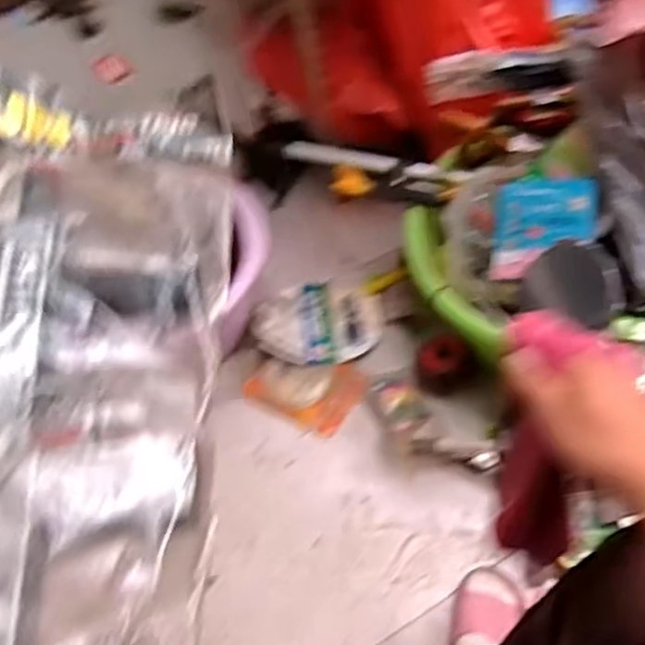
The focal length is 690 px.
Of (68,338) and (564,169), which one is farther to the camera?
(564,169)

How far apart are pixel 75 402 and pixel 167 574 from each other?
0.116 m

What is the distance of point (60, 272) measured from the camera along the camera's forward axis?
1.514 ft

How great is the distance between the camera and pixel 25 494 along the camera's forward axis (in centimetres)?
38.5

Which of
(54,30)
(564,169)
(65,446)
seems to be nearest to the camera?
(65,446)

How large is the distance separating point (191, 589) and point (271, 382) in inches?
31.69

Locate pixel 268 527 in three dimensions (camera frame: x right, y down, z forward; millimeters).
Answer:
(-74, 300, 1013)

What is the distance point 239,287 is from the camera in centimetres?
108.3

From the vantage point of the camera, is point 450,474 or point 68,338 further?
point 450,474

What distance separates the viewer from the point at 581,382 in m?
0.382

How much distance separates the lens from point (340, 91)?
3.988 ft

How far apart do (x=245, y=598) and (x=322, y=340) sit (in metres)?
0.436

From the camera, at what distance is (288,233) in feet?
4.752

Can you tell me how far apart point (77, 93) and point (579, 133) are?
1411mm

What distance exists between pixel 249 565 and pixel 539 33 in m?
0.940

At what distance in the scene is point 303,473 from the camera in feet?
3.534

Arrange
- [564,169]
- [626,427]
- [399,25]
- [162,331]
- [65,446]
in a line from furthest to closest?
[399,25] → [564,169] → [162,331] → [65,446] → [626,427]

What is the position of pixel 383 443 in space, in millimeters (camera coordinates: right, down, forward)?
(96, 192, 1073)

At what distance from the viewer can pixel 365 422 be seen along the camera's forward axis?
1120 mm

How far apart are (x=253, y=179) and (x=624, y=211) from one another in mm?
830

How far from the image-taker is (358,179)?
3.651 feet

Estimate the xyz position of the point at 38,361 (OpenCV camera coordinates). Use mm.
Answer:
(-149, 27, 430)

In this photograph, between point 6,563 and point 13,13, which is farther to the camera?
point 13,13
